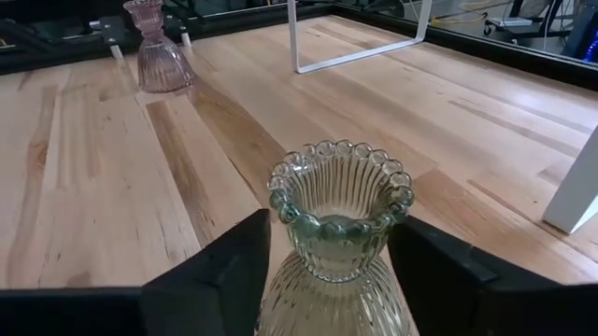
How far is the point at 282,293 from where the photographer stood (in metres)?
0.101

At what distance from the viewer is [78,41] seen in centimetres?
46.7

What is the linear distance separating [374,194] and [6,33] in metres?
0.575

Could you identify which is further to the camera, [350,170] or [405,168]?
[405,168]

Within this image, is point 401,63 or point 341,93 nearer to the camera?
point 341,93

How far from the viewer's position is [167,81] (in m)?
0.357

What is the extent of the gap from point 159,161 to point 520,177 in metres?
0.277

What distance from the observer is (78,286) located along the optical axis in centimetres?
16.1

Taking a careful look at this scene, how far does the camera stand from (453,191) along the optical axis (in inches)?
8.13

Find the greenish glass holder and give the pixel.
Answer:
(338,232)

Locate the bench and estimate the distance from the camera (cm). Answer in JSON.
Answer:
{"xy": [93, 187], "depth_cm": 22.6}

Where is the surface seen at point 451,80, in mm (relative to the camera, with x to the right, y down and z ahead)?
(172, -103, 352)

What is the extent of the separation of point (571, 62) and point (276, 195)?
1.378ft

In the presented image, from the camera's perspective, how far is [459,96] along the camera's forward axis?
319 mm

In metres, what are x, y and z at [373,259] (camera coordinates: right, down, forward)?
(0.020, 0.027, 0.090)

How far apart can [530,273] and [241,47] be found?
50.2 centimetres

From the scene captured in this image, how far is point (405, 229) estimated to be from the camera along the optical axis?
3.44 inches

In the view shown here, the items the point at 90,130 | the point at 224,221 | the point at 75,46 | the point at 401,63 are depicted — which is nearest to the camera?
the point at 224,221

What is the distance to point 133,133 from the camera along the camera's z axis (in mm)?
286
